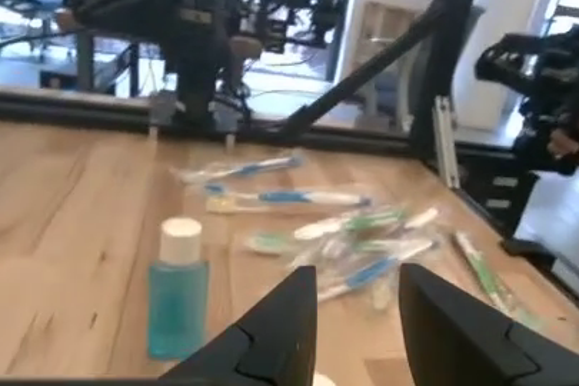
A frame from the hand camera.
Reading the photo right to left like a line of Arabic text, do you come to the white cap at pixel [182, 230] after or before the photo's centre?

after

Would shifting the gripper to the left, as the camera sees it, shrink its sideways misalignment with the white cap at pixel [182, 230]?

yes

